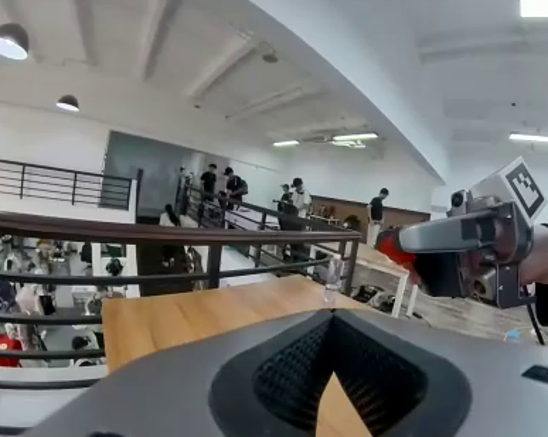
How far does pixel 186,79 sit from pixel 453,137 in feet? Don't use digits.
Eighteen feet.
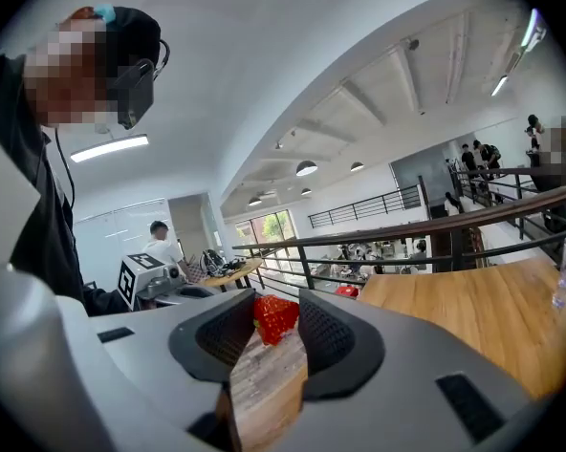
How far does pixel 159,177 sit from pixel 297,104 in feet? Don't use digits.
Nine feet.
